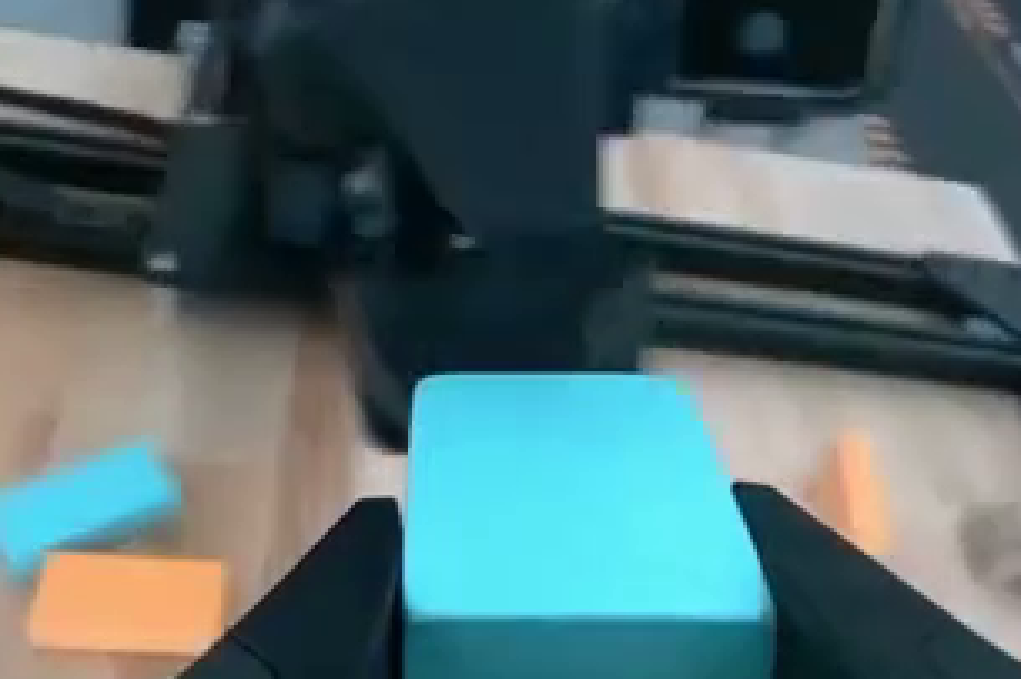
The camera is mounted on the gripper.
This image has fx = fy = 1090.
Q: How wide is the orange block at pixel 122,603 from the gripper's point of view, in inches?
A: I'd estimate 1.2 in.
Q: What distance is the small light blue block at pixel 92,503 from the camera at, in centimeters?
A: 38.6 cm.
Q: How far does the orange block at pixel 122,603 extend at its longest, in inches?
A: Looks like 2.4 in.
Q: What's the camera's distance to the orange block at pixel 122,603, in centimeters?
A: Roughly 35.9 cm.
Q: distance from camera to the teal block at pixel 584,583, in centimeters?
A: 8.7 cm, roughly.
